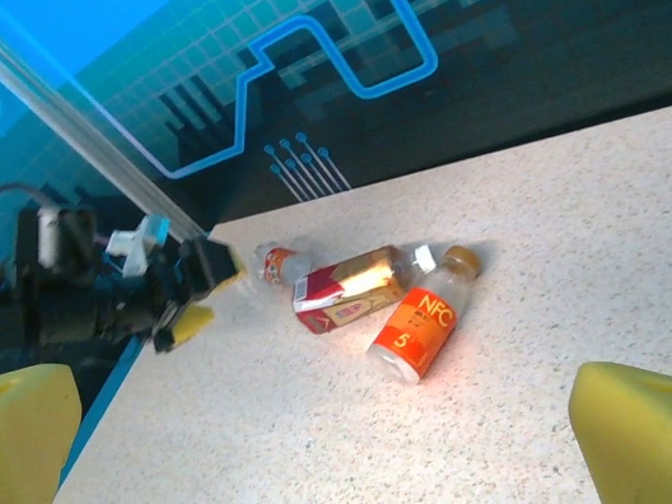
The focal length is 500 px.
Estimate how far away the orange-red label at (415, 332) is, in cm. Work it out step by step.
Real size ≈ 7.4 cm
Edge pixels: (400, 356), (439, 297)
Apparent size = √((439 - 400)² + (356 - 297)²) = 71 px
Depth = focal length × real size / apparent size = 500 × 7.4 / 71 = 52.1 cm
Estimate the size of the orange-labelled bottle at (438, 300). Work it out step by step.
Real size ≈ 15.9 cm
Edge pixels: (388, 373), (472, 252)
Apparent size = √((472 - 388)² + (373 - 252)²) = 147 px
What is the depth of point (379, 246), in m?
0.702
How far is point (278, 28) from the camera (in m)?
0.681
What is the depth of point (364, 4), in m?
0.615
